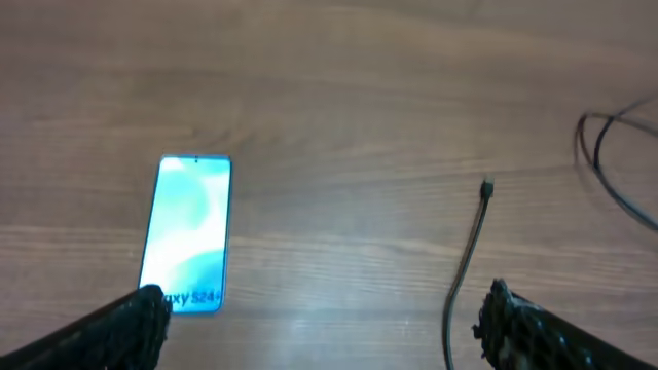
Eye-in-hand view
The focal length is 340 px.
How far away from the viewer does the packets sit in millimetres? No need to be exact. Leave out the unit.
can't see any packets

How far is the spot at (115,94) away from the spot at (253,161) in millimetres? No need to be exact. Leave out the unit.
182

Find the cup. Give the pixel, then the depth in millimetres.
not in frame

Find the phone. Give the pixel, then the depth in millimetres.
(190,235), 326 millimeters

Find the scale and give the pixel.
not in the image

Depth estimate for the spot at (247,238), please. Use millimetres. No need to be exact. Leave out the unit.
341

